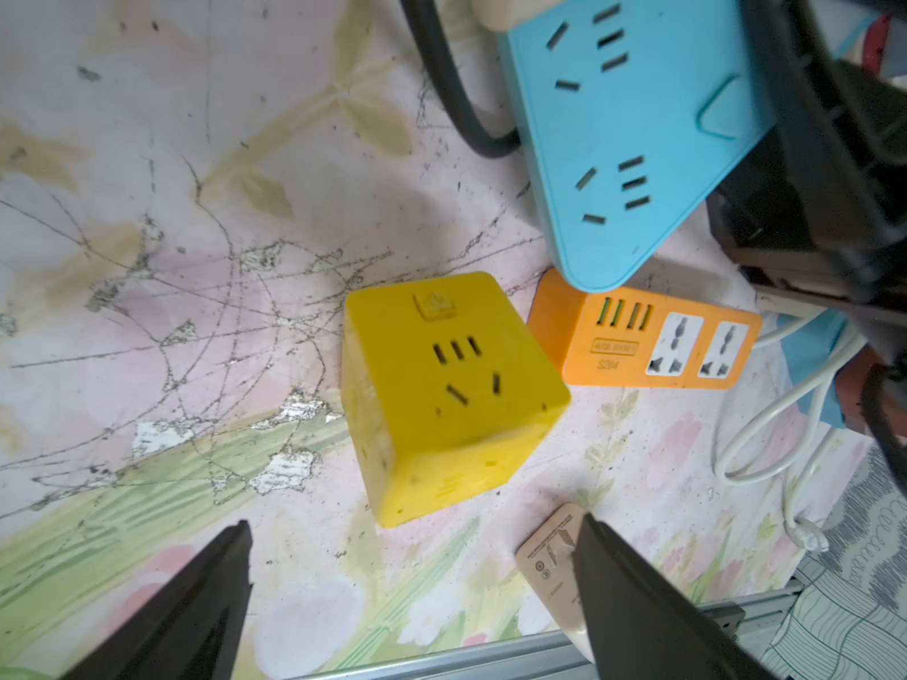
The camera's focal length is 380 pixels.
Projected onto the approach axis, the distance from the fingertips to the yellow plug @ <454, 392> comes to 32 mm.
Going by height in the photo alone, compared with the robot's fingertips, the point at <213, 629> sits lower.
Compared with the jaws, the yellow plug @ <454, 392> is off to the right.
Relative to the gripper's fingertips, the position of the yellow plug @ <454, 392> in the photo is higher.
